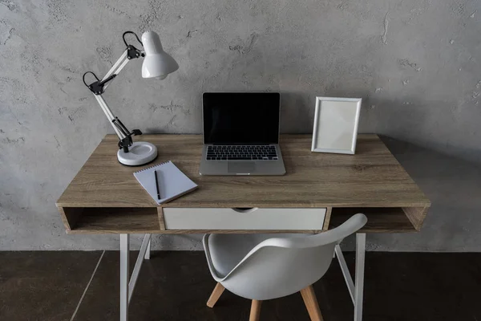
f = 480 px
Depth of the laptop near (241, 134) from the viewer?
roughly 1.88 m
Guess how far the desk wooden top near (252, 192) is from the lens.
roughly 1.62 m
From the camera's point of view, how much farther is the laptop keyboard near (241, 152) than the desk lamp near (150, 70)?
roughly 0.26 m
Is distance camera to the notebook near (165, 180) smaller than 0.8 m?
no
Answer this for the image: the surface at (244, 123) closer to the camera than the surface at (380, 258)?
yes
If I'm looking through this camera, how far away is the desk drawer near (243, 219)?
roughly 1.62 m
